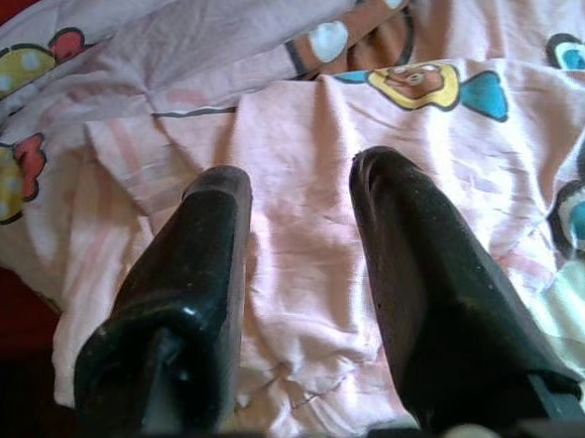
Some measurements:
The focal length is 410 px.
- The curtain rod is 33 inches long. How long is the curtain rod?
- The curtain rod is 33 inches long.
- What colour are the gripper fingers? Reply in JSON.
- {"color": "black"}
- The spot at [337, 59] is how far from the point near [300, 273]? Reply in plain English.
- Straight-line distance, the point near [300, 273] to the spot at [337, 59]: 0.209 m.
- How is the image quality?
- Slightly soft and grainy
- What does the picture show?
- Two dark gripper fingers reach over a piece of pale pink cloth lying on fabric with a colourful cartoon-like print.
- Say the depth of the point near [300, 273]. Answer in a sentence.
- The range from the camera to the point near [300, 273] is 0.258 m.
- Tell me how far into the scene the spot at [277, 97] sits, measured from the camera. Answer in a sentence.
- The distance between the lens and the spot at [277, 97] is 0.301 m.
